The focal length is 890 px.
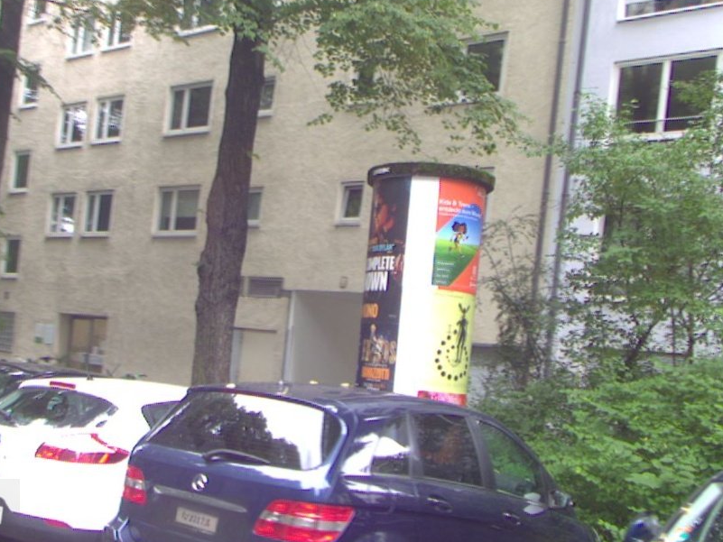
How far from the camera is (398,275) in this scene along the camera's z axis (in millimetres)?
10473

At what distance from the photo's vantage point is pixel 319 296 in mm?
22840

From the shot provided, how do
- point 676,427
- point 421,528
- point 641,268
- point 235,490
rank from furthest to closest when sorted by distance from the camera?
1. point 641,268
2. point 676,427
3. point 421,528
4. point 235,490

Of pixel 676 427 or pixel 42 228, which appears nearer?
pixel 676 427

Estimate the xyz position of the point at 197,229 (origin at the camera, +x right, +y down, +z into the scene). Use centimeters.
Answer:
(-516, -126, 2768)

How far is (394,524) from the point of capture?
179 inches

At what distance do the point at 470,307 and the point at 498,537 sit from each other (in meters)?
5.35

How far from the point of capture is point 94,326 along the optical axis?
87.6 ft

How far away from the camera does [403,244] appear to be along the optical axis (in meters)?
10.5

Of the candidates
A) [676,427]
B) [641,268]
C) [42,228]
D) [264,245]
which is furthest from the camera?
[42,228]

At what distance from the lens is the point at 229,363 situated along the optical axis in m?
12.0

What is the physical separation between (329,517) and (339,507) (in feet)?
0.77

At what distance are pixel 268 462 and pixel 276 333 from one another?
1706 centimetres

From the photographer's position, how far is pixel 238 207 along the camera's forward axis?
12.3 meters

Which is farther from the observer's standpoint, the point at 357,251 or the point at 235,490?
the point at 357,251

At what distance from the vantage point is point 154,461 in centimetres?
490

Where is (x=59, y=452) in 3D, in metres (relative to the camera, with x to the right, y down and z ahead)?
(-2.09, 1.19, 5.88)

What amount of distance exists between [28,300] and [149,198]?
609cm

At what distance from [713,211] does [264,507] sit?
6439mm

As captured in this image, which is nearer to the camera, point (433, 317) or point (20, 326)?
point (433, 317)

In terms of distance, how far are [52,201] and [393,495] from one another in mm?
25736

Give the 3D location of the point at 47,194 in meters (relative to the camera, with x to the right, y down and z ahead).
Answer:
(-10.13, -2.42, 28.23)

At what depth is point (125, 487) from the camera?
500 centimetres
